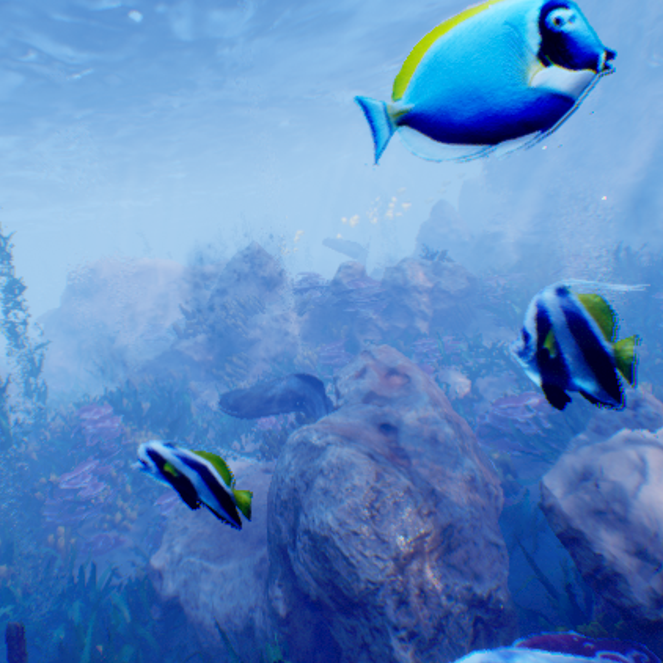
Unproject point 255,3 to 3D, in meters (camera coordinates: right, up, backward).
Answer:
(-2.67, 11.31, -16.39)

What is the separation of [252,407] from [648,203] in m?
19.6

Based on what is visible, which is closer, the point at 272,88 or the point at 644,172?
the point at 644,172

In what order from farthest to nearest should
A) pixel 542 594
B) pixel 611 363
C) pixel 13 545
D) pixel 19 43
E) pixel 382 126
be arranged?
pixel 19 43 > pixel 13 545 > pixel 542 594 > pixel 611 363 > pixel 382 126

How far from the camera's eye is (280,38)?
19.7 meters

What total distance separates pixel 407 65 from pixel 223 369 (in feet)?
47.1

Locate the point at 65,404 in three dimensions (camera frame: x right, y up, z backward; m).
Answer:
(-9.55, -2.58, -17.10)

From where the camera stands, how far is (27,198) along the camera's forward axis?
129 ft

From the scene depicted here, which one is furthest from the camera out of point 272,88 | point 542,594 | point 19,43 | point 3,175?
point 3,175

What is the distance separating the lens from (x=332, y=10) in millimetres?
18334

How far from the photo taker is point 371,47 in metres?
23.3

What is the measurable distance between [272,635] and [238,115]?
29.1 metres

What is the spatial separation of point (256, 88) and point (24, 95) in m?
11.2

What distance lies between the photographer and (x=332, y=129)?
39.2 meters

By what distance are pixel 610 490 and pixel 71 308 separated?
77.5ft

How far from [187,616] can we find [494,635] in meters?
3.78

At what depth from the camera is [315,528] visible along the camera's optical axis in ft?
17.8

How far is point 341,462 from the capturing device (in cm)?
580

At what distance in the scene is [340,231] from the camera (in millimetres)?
65539

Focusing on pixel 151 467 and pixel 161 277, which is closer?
pixel 151 467

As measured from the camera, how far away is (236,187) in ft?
197

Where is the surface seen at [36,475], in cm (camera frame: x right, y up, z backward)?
(-689, -333, -1118)

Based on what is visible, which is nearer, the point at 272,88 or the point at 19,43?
the point at 19,43
